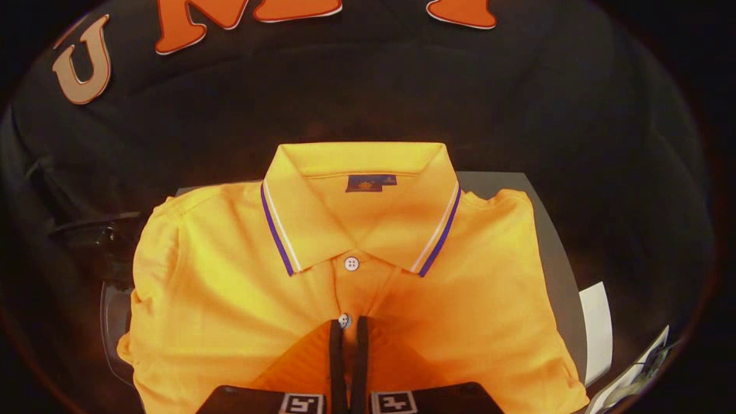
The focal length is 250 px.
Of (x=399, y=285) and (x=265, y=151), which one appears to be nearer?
(x=399, y=285)

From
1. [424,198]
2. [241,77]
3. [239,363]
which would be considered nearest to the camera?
[239,363]

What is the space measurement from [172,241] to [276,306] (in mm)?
127

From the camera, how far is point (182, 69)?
34.7 cm

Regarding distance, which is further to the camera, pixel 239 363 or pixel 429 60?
pixel 429 60

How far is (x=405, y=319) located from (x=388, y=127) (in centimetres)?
54.4

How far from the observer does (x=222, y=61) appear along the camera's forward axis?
36.8 cm

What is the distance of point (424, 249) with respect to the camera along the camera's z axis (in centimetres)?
18.0

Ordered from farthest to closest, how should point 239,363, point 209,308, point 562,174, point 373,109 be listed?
point 562,174 → point 373,109 → point 209,308 → point 239,363

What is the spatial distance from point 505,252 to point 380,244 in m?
0.105

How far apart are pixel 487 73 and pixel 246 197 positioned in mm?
600

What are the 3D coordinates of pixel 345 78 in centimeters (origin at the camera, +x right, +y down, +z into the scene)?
(-4.2, -31.2, 46.9)

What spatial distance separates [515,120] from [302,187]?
0.673m

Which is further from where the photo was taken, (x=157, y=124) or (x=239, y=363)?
(x=157, y=124)

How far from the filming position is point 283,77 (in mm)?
440

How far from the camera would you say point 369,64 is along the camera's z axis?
451 mm

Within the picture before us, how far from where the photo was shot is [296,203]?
21.2 centimetres

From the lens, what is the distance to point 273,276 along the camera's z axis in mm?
176

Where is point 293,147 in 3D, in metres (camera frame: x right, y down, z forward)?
(-0.078, -0.074, 0.255)

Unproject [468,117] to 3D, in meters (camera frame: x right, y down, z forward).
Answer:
(0.264, -0.271, 0.593)

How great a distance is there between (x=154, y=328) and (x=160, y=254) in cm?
8.1

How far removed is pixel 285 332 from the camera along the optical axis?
0.145 m

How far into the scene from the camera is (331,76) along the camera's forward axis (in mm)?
461
